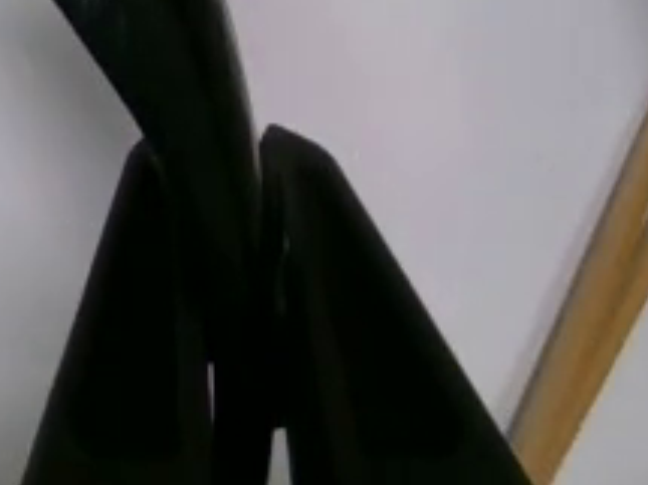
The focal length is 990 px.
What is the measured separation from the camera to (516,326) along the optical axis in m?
0.21

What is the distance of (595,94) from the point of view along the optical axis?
8.66 inches

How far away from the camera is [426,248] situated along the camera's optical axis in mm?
208

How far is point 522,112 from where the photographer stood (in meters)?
0.21

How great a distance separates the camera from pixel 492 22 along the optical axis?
21.4 centimetres

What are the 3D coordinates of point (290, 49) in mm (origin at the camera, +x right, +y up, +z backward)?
(-8, 40, -200)

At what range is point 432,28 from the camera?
0.688 ft

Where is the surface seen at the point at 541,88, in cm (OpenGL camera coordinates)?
(4.5, 3.3, -21.6)

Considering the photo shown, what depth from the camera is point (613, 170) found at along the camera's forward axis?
22.1 cm

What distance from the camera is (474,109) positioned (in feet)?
0.69

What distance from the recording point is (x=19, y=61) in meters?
0.18
